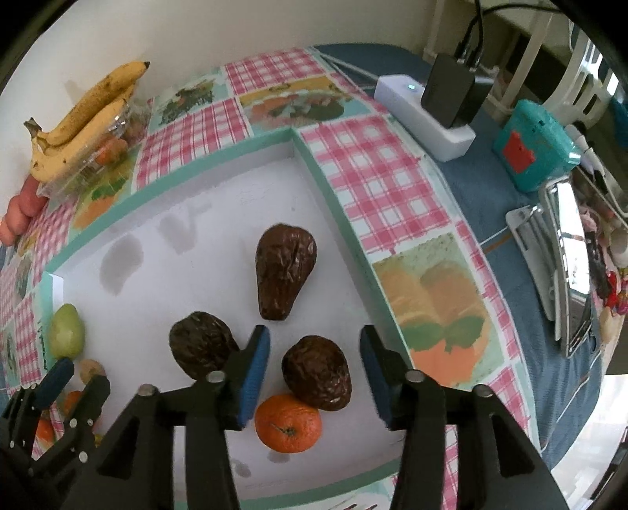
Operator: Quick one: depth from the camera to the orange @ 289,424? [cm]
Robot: 10.3
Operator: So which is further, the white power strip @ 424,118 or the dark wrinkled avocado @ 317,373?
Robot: white power strip
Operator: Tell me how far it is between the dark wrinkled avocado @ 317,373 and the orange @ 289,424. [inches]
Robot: 1.2
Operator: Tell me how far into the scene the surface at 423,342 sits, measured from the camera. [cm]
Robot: 14.2
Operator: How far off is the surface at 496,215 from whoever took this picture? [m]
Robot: 0.169
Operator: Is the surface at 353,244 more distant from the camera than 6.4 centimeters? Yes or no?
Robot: Yes
